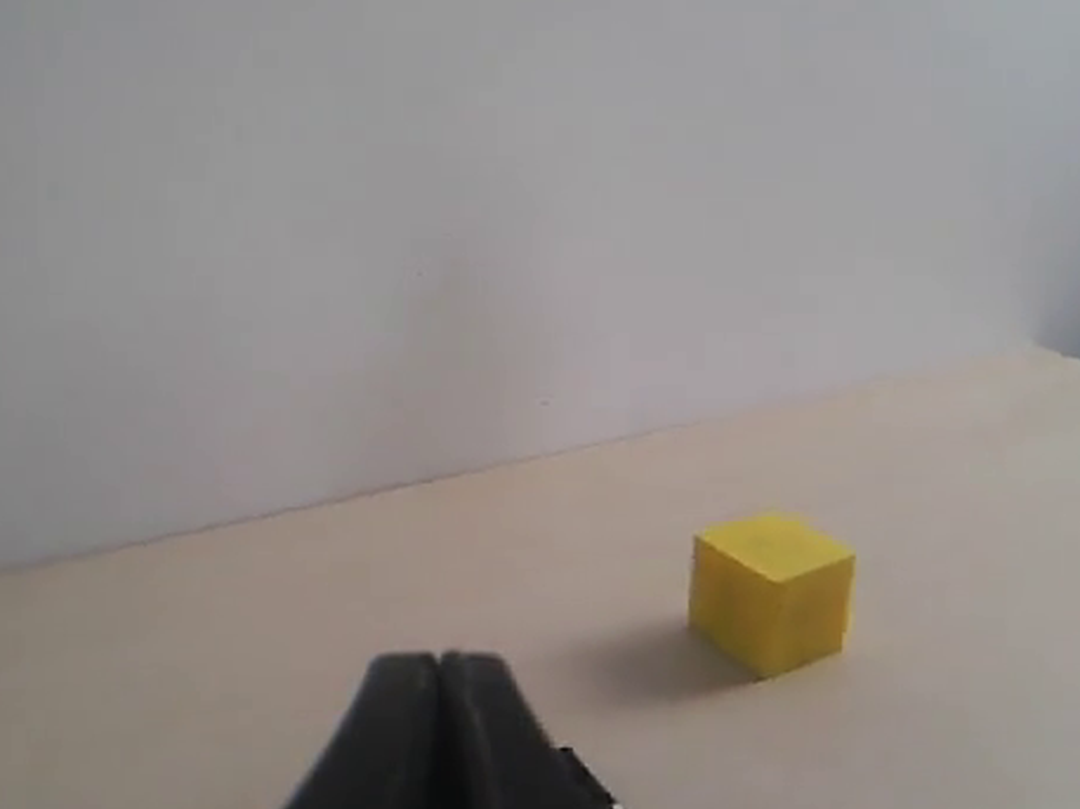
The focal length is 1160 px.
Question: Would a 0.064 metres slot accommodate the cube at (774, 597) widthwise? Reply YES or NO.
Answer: NO

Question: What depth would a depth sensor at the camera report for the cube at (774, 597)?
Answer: 0.602 metres

